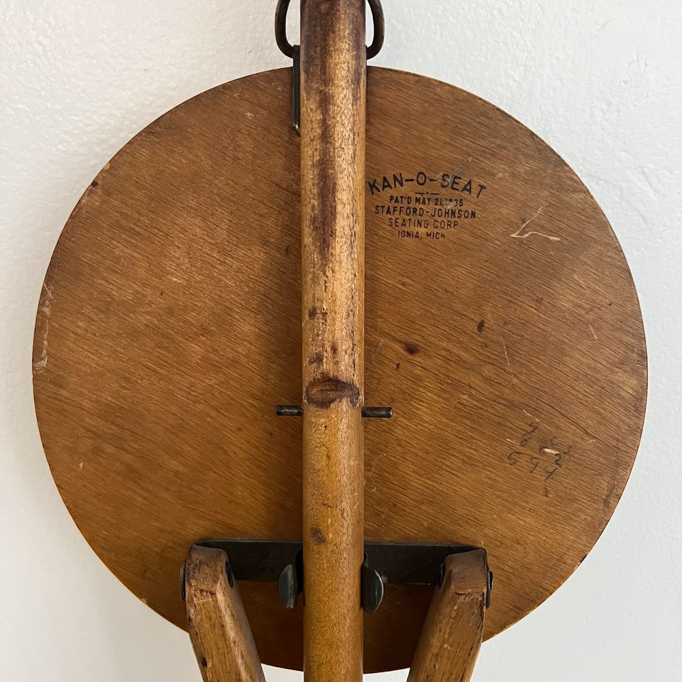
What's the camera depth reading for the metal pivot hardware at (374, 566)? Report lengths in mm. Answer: about 372 millimeters
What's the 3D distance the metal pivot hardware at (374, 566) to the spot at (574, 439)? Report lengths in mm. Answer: about 88 millimeters
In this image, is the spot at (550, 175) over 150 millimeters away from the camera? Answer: yes
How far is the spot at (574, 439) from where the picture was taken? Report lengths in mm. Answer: about 371 millimeters
